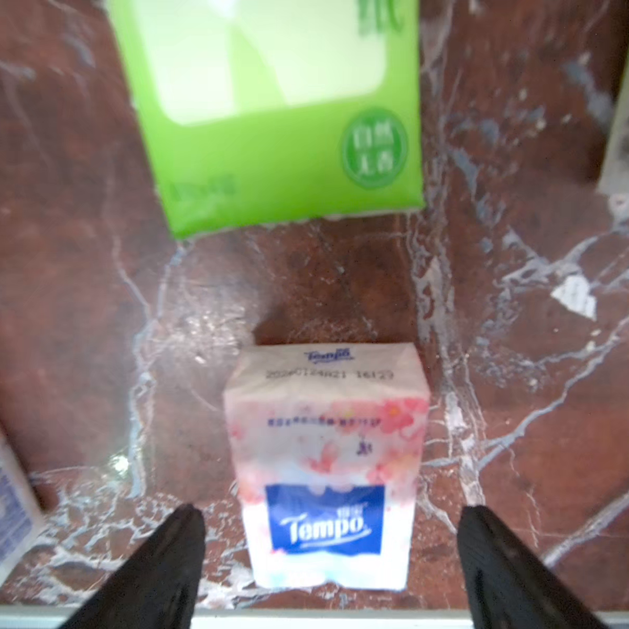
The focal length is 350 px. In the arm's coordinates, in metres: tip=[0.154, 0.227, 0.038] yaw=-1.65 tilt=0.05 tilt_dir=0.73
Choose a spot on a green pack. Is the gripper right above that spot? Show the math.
Green pack: at (277, 88)
Spot straight below the gripper: (333, 501)
Gap right in the picture ≈ -0.010 m
Gap up in the picture ≈ 0.093 m
Picture right, in the arm's axes = (cos(yaw), sin(yaw)) = (cos(-1.65), sin(-1.65)) = (-0.079, -0.997)
Picture up, in the arm's axes = (-sin(yaw), cos(yaw)) = (0.997, -0.079)
Move = gap right · picture right + gap up · picture up = -0.010 · (-0.079, -0.997) + 0.093 · (0.997, -0.079) = (0.094, 0.003) m
New position = tip + move = (0.154, 0.227) + (0.094, 0.003) = (0.248, 0.230) m
Distance to move = √(0.094² + 0.003²) = 0.094 m
Lined up (within 0.02 m)? 0.094 ≥ 0.02, so no
